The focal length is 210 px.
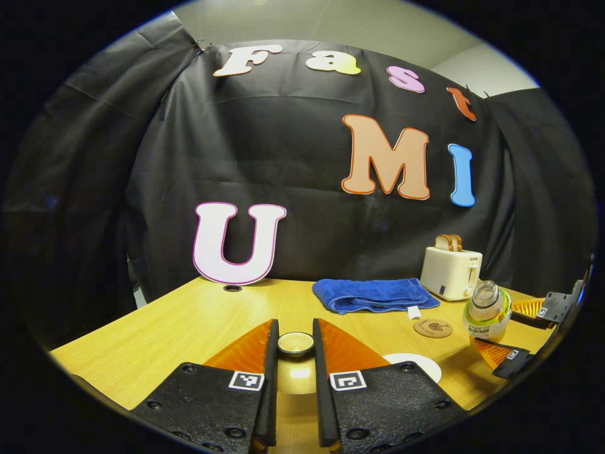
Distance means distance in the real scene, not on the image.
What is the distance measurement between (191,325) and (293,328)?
191 mm

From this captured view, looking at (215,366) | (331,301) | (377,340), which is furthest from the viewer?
(331,301)

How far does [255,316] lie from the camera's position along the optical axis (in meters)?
0.367

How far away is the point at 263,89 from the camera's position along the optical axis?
594mm

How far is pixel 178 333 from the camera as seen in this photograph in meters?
0.241

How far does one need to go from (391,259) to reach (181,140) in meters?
0.873

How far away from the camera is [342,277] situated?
2.154ft

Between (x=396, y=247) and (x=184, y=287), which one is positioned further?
(x=396, y=247)

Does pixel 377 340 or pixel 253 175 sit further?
pixel 253 175

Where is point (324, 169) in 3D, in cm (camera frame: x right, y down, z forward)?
(7.2, -20.6, 61.8)

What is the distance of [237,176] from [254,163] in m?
0.077

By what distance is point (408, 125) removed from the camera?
0.604 m

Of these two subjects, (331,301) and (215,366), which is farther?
(331,301)

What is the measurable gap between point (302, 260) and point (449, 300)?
1.602 feet

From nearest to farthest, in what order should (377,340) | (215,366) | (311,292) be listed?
(215,366)
(377,340)
(311,292)

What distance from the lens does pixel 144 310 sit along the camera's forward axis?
0.914ft

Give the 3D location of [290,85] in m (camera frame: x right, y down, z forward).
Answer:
(-0.039, -0.612, 0.590)

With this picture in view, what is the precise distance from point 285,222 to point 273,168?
207mm

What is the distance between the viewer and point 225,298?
440 mm

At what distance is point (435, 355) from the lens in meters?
0.207

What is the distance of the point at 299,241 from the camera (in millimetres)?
649

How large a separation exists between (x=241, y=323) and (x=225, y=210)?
43.4cm

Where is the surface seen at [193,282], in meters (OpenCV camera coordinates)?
(-0.321, 0.187, 0.516)
